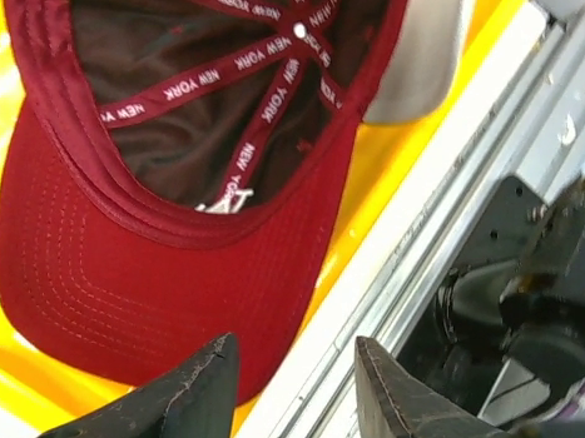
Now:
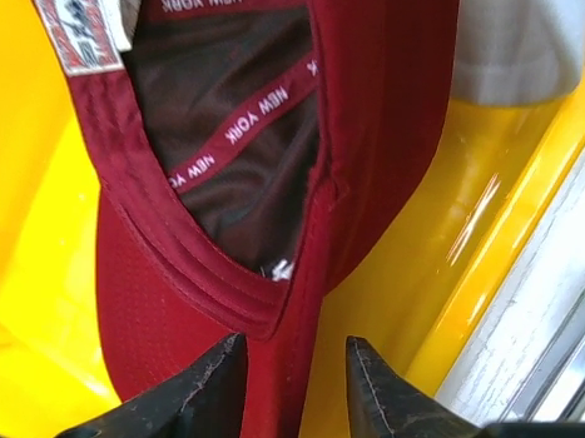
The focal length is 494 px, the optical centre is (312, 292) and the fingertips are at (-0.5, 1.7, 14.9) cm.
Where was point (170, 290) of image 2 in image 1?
[95, 209]
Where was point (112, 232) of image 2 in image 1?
[31, 143]
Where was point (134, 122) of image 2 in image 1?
[67, 51]
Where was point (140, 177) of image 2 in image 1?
[73, 101]
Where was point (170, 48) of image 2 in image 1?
[113, 1]
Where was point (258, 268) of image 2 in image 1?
[184, 204]
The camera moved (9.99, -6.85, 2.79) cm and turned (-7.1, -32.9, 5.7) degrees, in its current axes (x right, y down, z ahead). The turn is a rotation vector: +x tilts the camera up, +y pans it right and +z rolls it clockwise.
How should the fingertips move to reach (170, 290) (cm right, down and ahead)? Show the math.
Match in image 1: (95, 209)
Lens distortion: small
Without the rotation = (95, 209) rotated by (7.1, 32.9, -5.7) degrees = (380, 159)
Parallax in x = 380 - 170 = 210 px
Pixels from centre = 380 - 312 = 68 px
Depth = (focal length * move right - pixels from centre * move ahead) / parallax = (494 * 9.99 - 68 * 2.79) / 210 = (4935.06 - 189.72) / 210 = 4745.34 / 210 = 22.6 cm
Right of the camera = (x - centre x) * depth / focal length = (170 - 312) * 22.6 / 494 = -6.5 cm
Down from the camera = (y - centre y) * depth / focal length = (290 - 292) * 22.6 / 494 = -0.1 cm
From the fingertips = (right, down, depth) - fingertips = (-6.5, -0.1, 22.6) - (-0.5, 1.7, 14.9) = (-6.0, -1.8, 7.7) cm
Between the fingers? no
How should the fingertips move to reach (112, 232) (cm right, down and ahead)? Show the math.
Match in image 1: (31, 143)
Lens distortion: small
Without the rotation = (31, 143) rotated by (7.1, 32.9, -5.7) degrees = (321, 111)
Parallax in x = 321 - 112 = 209 px
Pixels from centre = 321 - 312 = 9 px
Depth = (focal length * move right - pixels from centre * move ahead) / parallax = (494 * 9.99 - 9 * 2.79) / 209 = (4935.06 - 25.11) / 209 = 4909.95 / 209 = 23.5 cm
Right of the camera = (x - centre x) * depth / focal length = (112 - 312) * 23.5 / 494 = -9.5 cm
Down from the camera = (y - centre y) * depth / focal length = (232 - 292) * 23.5 / 494 = -2.9 cm
From the fingertips = (right, down, depth) - fingertips = (-9.5, -2.9, 23.5) - (-0.5, 1.7, 14.9) = (-9.0, -4.6, 8.6) cm
Between the fingers? no
